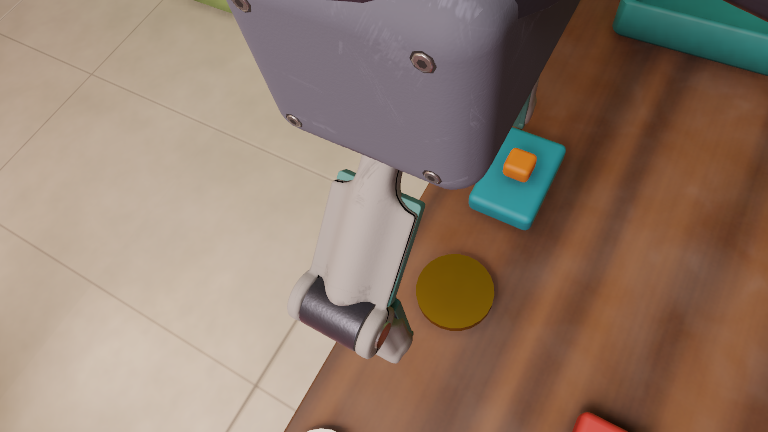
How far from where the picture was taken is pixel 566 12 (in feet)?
0.36

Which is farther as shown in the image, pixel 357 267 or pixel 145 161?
pixel 145 161

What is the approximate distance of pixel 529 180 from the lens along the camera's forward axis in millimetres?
306

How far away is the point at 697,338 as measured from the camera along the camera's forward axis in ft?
0.88

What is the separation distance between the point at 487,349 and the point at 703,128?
19.8 centimetres

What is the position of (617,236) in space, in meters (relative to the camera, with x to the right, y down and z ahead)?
(0.136, 0.012, 0.299)

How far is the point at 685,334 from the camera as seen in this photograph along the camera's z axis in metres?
0.27

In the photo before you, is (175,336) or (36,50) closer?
(175,336)

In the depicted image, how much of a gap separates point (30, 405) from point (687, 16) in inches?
53.79

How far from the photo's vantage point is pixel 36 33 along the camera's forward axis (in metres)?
1.69

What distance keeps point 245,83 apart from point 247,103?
0.07 meters

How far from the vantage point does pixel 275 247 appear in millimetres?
1225

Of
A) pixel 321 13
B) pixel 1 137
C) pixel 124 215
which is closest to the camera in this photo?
pixel 321 13

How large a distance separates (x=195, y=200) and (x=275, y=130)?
10.95 inches

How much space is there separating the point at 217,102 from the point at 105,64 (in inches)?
17.00

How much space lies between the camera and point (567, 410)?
261 millimetres

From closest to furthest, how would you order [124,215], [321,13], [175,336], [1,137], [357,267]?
[321,13], [357,267], [175,336], [124,215], [1,137]

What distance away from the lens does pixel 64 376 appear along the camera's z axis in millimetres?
1145

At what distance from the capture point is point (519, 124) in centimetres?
21.3

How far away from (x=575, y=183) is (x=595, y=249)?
45 millimetres

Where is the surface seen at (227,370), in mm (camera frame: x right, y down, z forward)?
(-337, 333, 1106)

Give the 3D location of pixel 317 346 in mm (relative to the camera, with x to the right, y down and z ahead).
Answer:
(-143, 281, 1105)

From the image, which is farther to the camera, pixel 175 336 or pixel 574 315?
pixel 175 336
